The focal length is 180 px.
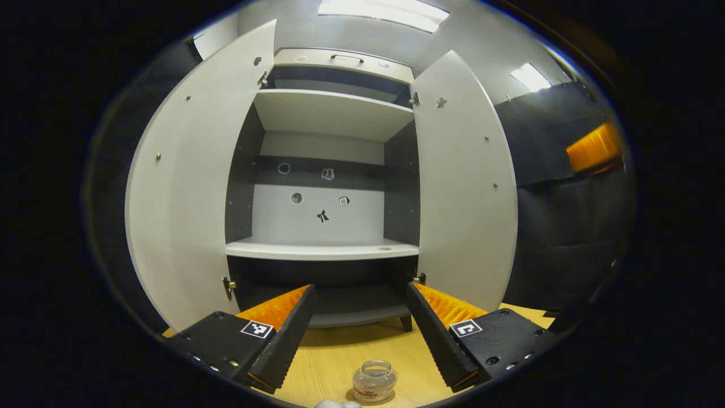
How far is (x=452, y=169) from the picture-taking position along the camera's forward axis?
13.52 inches

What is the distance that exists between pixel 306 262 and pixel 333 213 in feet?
0.719

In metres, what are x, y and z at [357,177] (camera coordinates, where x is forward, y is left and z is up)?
(0.662, 0.033, 0.123)

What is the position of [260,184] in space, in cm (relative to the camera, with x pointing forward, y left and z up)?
(54.3, 35.9, 8.8)

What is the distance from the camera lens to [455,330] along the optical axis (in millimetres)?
63

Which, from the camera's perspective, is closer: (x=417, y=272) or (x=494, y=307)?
(x=494, y=307)

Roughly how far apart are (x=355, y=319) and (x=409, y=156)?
0.536 metres

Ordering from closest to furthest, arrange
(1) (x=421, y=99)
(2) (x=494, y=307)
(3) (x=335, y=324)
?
(2) (x=494, y=307) < (3) (x=335, y=324) < (1) (x=421, y=99)

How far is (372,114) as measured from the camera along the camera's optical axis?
0.489m

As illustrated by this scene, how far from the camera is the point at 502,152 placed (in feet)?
0.728

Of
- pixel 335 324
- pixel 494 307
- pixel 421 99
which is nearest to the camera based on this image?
pixel 494 307

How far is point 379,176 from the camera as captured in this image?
691 mm

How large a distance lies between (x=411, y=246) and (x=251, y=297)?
19.75 inches

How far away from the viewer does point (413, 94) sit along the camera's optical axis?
47.0 centimetres

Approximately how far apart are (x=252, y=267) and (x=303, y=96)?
0.616 meters

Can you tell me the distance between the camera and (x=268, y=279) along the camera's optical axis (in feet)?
1.767

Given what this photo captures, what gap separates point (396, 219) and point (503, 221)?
38.4 cm

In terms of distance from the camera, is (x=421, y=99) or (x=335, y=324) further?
(x=421, y=99)

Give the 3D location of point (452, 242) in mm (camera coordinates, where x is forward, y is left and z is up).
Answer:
(336, -175, -80)

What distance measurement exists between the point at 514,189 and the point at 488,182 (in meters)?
0.055

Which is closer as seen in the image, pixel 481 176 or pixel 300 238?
pixel 481 176

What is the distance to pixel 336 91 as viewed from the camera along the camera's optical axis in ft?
1.747

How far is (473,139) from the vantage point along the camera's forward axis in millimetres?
282
